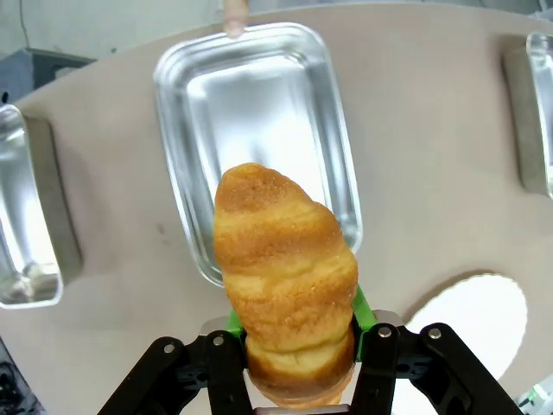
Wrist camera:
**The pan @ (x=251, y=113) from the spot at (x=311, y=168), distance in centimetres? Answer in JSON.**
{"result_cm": 7.0}

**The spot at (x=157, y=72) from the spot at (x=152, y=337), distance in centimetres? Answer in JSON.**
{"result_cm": 25.9}

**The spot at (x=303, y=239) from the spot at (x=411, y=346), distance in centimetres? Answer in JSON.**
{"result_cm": 5.5}

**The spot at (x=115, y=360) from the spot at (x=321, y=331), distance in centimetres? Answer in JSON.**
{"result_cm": 31.5}

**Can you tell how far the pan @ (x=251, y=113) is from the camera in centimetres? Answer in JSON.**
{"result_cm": 25.9}

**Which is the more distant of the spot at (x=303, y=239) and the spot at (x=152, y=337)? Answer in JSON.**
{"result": "spot at (x=152, y=337)"}

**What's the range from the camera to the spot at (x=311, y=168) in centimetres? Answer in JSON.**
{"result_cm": 27.0}

